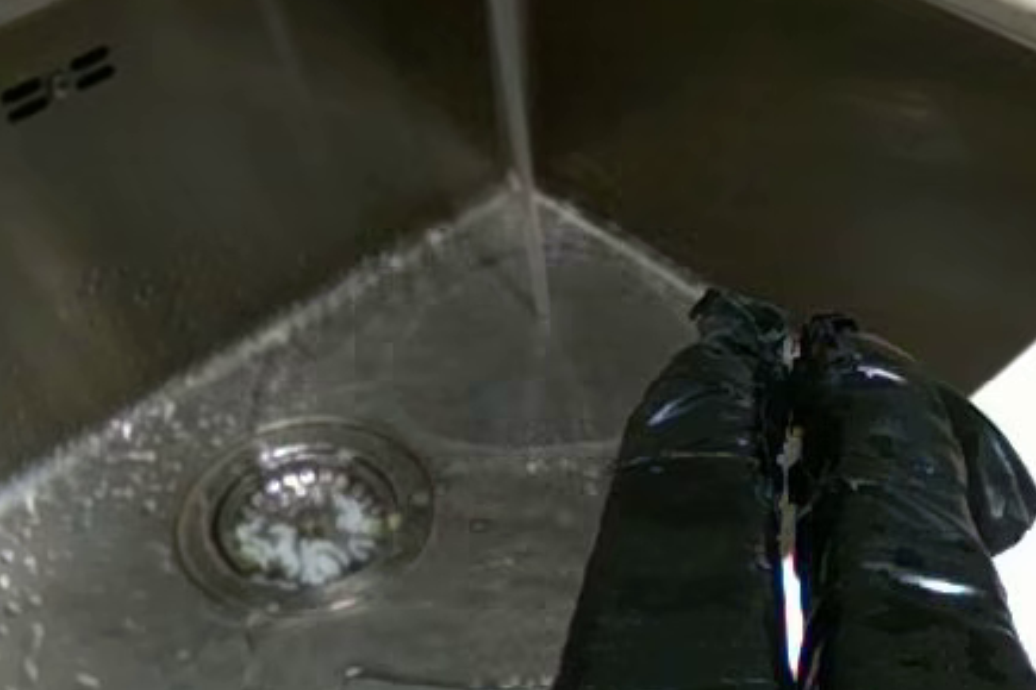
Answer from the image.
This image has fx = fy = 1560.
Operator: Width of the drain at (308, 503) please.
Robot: 11 centimetres
